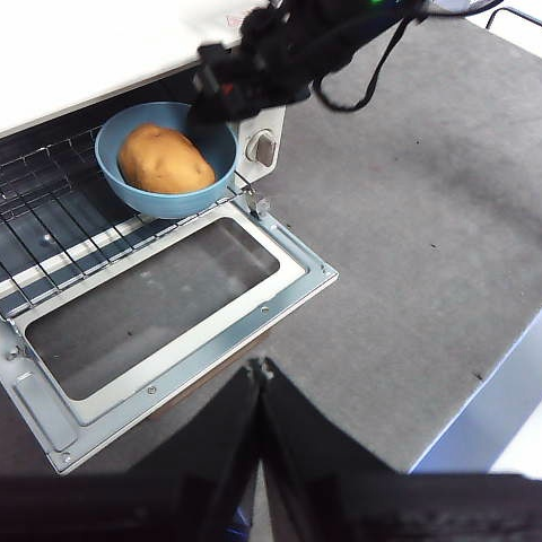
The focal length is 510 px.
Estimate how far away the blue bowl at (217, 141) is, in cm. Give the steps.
Real size ~ 12.0 cm
Edge pixels: (97, 160), (236, 160)
Size in pixels = 236 - 97 = 139 px
Distance = focal length * real size / size in pixels = 510 * 12.0 / 139 = 44.0 cm
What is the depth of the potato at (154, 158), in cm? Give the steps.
Real size ~ 8.4 cm
Edge pixels: (121, 149), (214, 175)
Size in pixels = sqrt((214 - 121)**2 + (175 - 149)**2) = 97 px
Distance = focal length * real size / size in pixels = 510 * 8.4 / 97 = 44.2 cm
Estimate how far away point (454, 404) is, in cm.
46.4
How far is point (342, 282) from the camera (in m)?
0.539
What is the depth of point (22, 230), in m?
0.504
